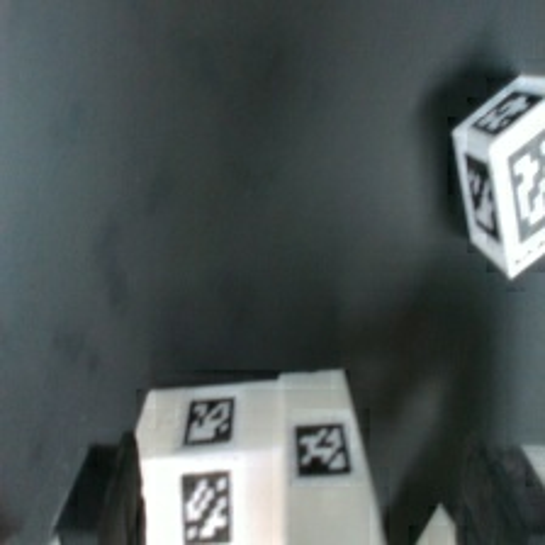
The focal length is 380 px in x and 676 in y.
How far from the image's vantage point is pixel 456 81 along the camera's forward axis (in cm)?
16.0

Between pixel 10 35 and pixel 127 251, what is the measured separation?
0.065 meters

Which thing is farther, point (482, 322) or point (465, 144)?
point (482, 322)

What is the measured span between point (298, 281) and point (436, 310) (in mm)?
64

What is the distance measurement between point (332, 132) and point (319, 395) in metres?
0.064

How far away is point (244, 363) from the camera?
17.8 cm

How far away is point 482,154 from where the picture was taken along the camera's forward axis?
142 mm

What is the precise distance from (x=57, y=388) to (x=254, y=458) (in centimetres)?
9.7

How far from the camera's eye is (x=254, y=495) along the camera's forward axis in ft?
0.495

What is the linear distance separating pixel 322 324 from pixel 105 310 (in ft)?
0.320

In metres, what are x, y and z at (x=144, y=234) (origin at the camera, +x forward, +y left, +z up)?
(0.167, 0.057, 0.008)

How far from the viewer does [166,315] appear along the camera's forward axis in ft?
0.568

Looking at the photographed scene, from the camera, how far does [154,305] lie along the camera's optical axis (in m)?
0.172

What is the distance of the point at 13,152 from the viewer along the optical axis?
16.0 centimetres

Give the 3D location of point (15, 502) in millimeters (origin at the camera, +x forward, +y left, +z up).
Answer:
(186, 127, -64)

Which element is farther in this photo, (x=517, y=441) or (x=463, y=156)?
(x=517, y=441)

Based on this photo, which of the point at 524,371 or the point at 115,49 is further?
the point at 524,371

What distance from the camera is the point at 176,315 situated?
173 mm

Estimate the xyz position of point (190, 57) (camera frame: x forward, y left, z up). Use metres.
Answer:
(0.156, 0.035, 0.048)

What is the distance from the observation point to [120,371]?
17.7cm

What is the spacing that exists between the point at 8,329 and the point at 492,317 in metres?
0.220
